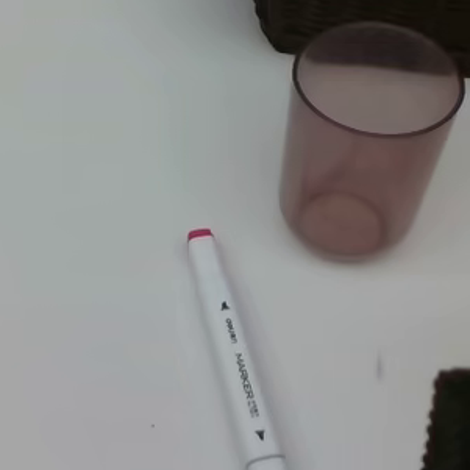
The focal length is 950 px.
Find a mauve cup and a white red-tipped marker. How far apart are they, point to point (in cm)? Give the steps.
Mauve cup: pixel (372, 142), depth ≈ 34.3 cm
White red-tipped marker: pixel (244, 373), depth ≈ 36.1 cm
Difference across the image ≈ 9.8 cm
Depth difference = 36.1 − 34.3 = 1.8 cm
Distance = √(difference across the image² + depth difference²) = √(9.8² + 1.8²) = 10.0 cm
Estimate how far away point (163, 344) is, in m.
0.38
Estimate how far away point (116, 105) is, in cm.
47.1
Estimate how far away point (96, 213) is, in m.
0.43
